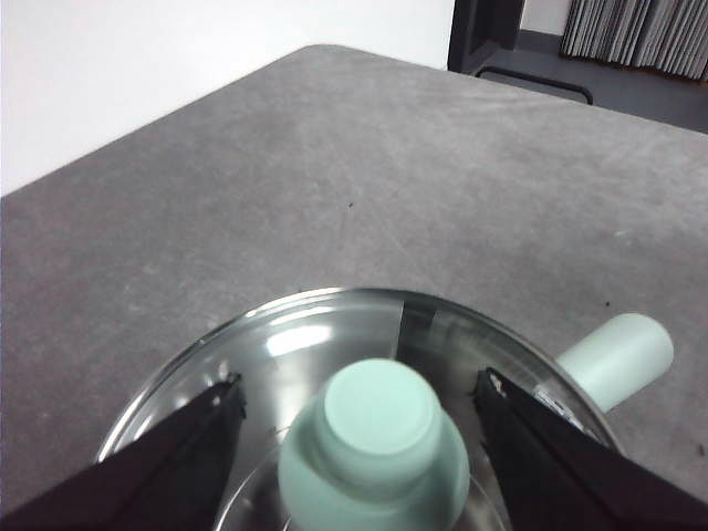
1. What is the depth value of the lid knob at pixel 375,448? (Unit: millimetres) Leave out the unit.
109
2. how much do we translate the arm in the plane normal to the approach direction to target the lid knob at pixel 375,448
(Unit: millimetres) Leave out the unit. Positive means right and up.
[2, -5]
